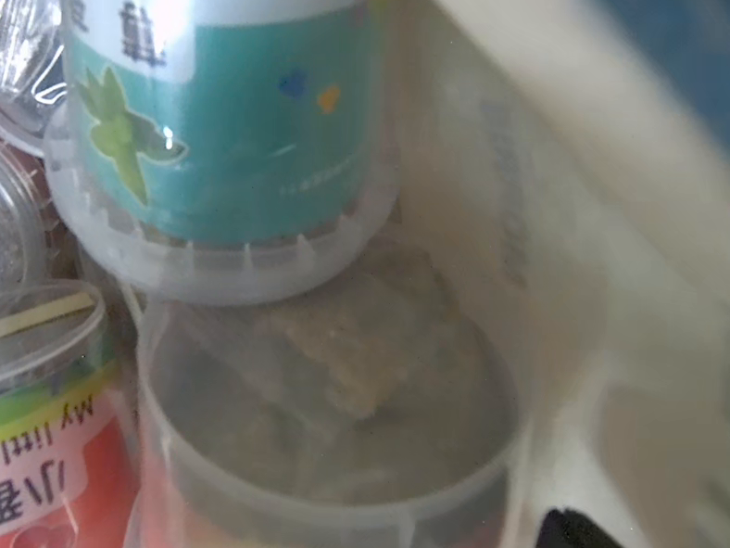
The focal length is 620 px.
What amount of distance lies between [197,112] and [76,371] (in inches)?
3.35

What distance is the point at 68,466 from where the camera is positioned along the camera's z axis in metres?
0.144

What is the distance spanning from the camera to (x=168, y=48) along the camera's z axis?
3.26 inches

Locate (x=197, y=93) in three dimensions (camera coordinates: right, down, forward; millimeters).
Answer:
(-25, -25, 86)

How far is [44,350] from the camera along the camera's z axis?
0.462ft

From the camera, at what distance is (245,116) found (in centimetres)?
9.0

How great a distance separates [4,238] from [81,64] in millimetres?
91

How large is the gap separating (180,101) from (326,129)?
0.077 ft

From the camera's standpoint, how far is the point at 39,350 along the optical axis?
14.1 cm

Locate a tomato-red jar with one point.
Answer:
[326,504]

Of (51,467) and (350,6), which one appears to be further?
(51,467)

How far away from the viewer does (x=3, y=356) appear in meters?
0.137

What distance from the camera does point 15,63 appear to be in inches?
5.56

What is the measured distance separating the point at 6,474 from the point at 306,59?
0.112m

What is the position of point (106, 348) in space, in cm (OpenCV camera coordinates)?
(-6.6, 1.7, 15.3)

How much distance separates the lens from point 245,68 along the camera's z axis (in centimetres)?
8.6
